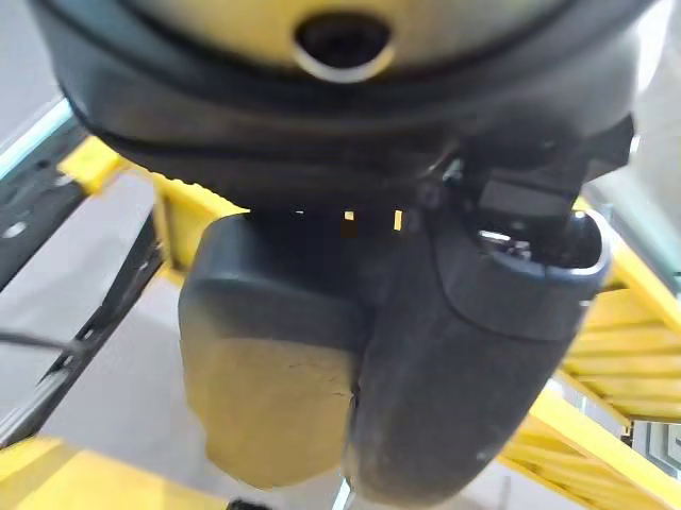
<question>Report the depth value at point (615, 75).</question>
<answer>4.5 cm</answer>
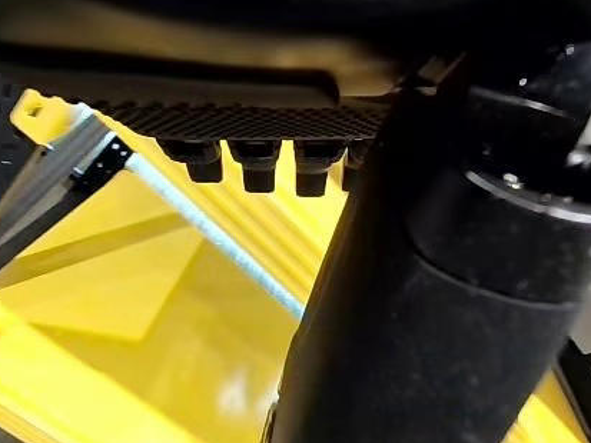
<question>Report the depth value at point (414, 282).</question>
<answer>6.1 cm</answer>
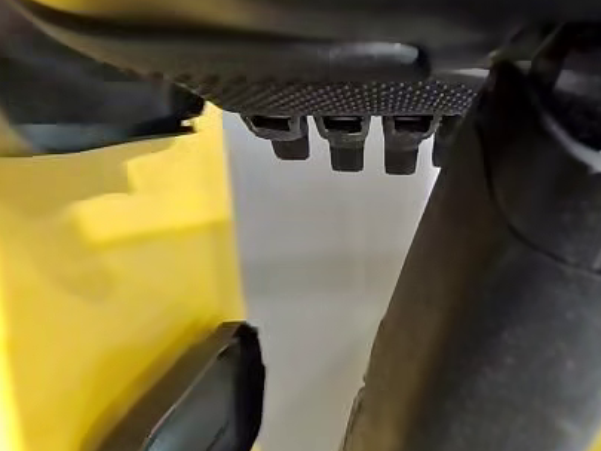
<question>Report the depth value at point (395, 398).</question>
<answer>7.2 cm</answer>
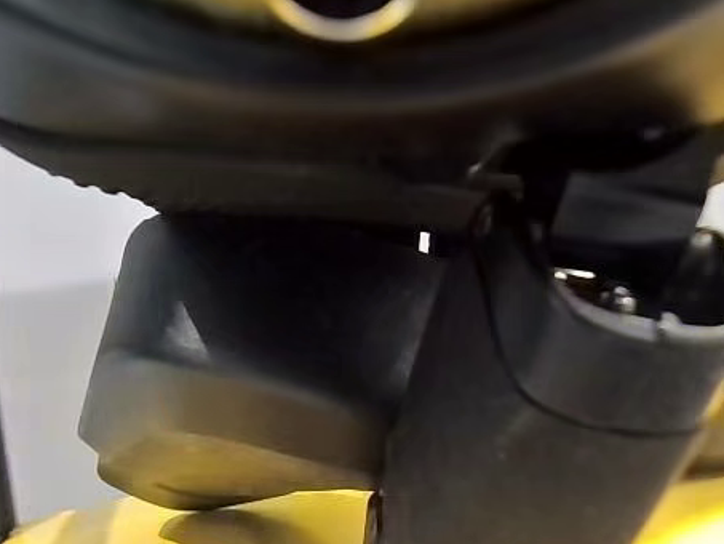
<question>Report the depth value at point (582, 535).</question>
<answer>6.2 cm</answer>
